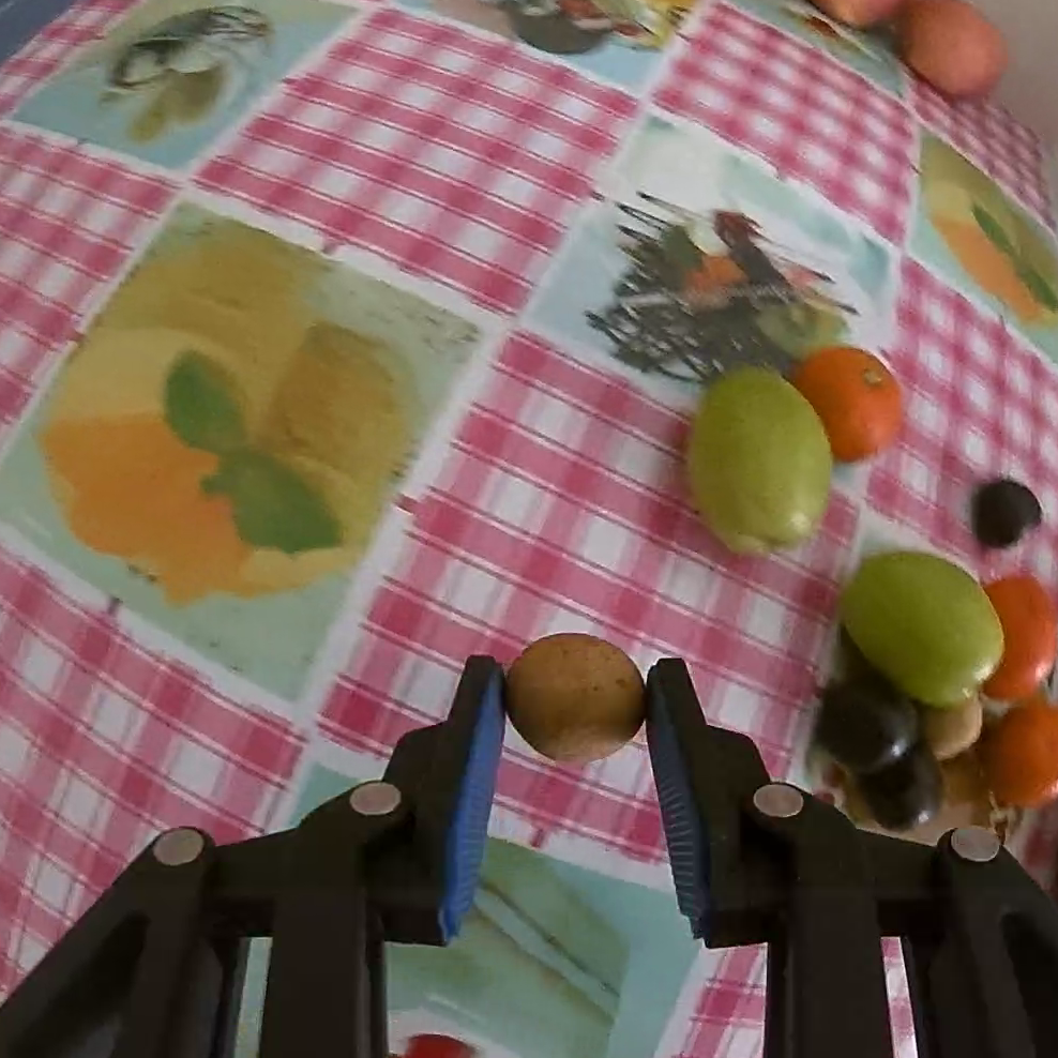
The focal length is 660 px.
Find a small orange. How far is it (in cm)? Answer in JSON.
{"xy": [850, 389], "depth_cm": 17.7}
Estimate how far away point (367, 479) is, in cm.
16.5
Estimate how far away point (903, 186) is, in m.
0.255
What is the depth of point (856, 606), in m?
0.172
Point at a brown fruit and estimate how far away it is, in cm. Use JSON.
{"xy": [576, 693], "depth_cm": 11.0}
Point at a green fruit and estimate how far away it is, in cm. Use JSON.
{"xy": [921, 620], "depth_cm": 15.8}
